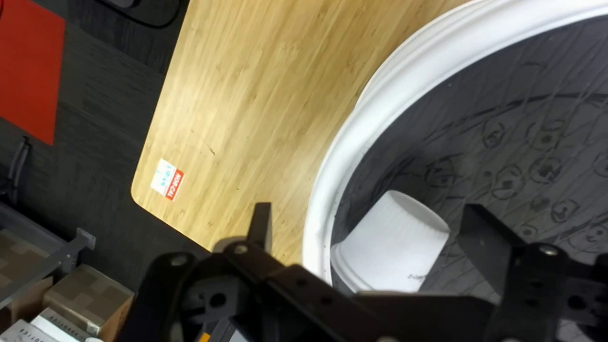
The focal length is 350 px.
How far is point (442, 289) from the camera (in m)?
0.201
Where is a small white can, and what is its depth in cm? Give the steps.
Position in the image: (391, 242)
Opposite edges: (361, 220), (423, 281)
Apparent size = √((423 - 361)² + (281 - 220)²) = 87 px
Actual size ≈ 3.9 cm
Distance = focal length × actual size / apparent size = 350 × 3.9 / 87 = 15.7 cm
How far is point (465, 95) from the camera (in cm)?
15.5
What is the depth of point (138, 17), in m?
1.229
